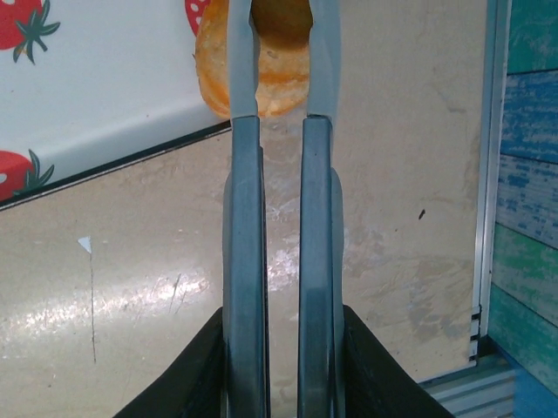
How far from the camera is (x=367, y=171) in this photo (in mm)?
289

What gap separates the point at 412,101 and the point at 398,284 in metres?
0.170

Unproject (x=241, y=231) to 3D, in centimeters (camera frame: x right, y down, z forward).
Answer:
(-0.8, 0.5, 7.5)

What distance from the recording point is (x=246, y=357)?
0.069 meters

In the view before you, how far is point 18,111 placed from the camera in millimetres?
223

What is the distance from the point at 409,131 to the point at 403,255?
115mm

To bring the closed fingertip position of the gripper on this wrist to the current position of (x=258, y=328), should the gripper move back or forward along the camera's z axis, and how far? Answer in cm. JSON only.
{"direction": "back", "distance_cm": 2.2}

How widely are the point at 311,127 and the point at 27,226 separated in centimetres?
25.6

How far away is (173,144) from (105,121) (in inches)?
1.95

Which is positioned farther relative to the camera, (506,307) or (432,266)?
(506,307)

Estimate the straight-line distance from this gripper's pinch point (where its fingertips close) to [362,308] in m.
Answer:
0.256

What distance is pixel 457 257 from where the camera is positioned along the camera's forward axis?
33.6 cm

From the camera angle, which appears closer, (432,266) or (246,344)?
(246,344)

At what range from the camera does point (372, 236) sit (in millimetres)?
309

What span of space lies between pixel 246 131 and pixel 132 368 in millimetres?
297

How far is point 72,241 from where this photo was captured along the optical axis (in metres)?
0.256

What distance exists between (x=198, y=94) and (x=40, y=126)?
10.8 cm

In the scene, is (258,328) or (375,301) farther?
(375,301)

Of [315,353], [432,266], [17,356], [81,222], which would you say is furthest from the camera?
[432,266]

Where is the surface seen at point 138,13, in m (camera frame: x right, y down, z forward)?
(-0.092, -0.126, 0.220)

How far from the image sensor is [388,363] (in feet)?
0.206

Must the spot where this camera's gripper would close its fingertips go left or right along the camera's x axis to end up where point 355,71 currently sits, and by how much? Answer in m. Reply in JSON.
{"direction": "right", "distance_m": 0.057}

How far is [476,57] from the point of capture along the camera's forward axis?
279 mm

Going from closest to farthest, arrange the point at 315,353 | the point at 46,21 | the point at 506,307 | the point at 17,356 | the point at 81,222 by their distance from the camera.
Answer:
the point at 315,353, the point at 46,21, the point at 81,222, the point at 17,356, the point at 506,307

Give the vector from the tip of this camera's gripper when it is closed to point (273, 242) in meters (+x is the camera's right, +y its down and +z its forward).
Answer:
(-0.006, -0.003, 0.195)

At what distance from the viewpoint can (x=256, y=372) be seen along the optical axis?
69 mm

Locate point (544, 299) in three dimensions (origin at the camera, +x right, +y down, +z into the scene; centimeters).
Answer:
(26.7, 9.3, 34.0)
